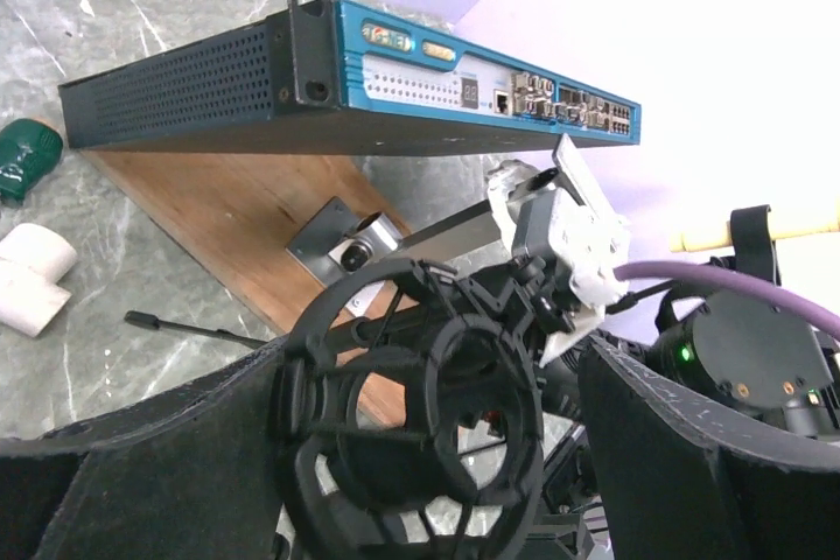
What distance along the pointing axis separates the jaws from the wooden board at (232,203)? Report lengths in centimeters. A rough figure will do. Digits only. 26
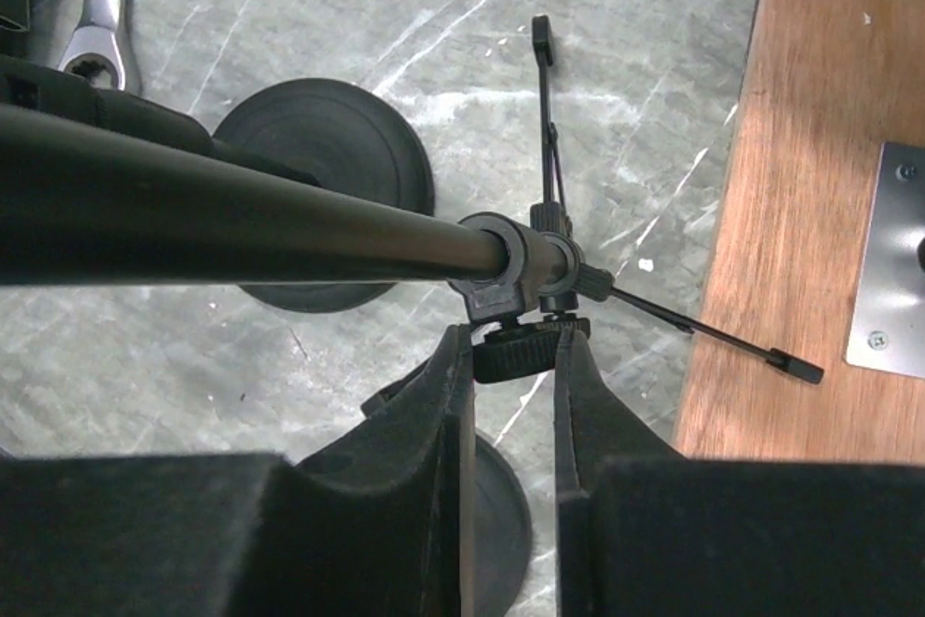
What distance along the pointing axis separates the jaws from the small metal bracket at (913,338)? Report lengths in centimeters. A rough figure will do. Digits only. 7
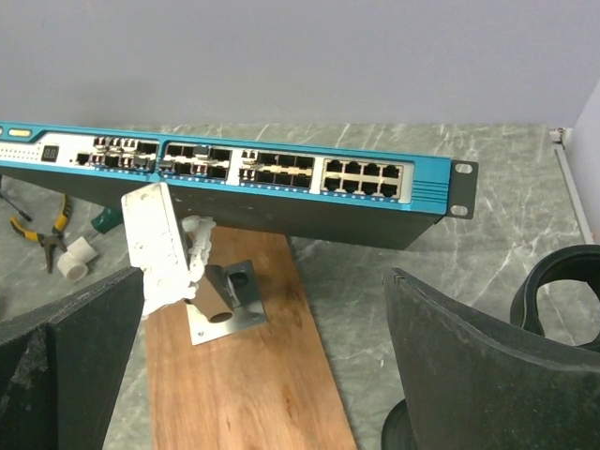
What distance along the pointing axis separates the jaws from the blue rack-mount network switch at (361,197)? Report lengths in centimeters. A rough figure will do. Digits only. 13
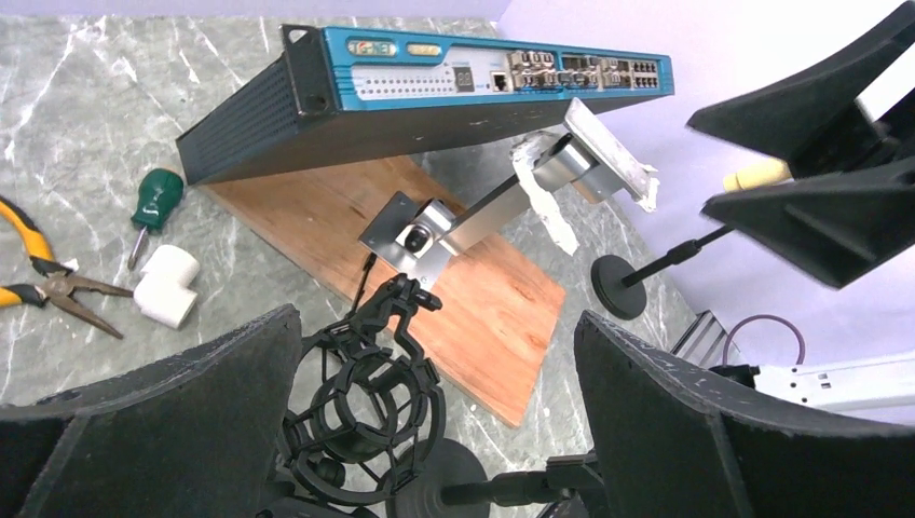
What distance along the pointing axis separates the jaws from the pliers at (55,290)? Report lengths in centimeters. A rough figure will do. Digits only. 13
